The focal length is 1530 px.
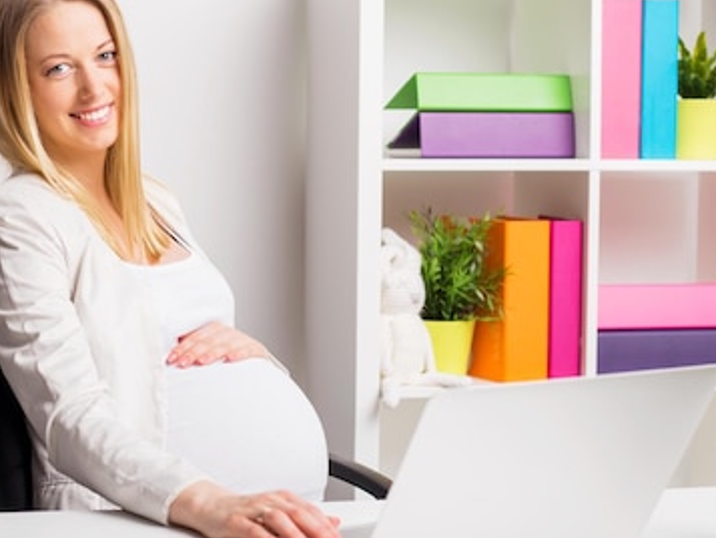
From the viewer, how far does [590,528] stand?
1403 mm

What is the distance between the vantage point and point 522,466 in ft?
4.30

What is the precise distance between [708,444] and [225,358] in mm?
1348

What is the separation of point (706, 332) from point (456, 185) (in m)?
0.57

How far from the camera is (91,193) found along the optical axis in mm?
2200

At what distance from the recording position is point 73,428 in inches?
70.4

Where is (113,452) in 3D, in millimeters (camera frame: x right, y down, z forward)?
(-274, 206, 1709)

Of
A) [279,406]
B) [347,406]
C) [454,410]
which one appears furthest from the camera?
[347,406]

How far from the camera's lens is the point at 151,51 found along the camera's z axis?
9.62ft

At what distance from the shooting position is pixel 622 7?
286 centimetres

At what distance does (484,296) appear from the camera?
9.47ft

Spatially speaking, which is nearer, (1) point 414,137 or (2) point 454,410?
(2) point 454,410

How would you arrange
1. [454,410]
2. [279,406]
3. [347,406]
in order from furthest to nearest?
[347,406], [279,406], [454,410]

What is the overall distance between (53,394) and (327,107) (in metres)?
1.17

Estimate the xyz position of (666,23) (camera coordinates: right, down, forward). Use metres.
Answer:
(0.57, -0.46, 2.90)

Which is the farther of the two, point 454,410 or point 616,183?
point 616,183

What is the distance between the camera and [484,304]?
2.90 metres

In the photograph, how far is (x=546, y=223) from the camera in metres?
2.84

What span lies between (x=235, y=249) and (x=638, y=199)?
0.87 metres

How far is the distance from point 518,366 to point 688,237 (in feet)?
2.08

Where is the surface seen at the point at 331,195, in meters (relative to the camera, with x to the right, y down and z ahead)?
(-0.05, -0.14, 2.85)

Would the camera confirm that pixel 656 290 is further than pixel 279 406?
Yes

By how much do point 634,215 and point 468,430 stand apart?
81.8 inches
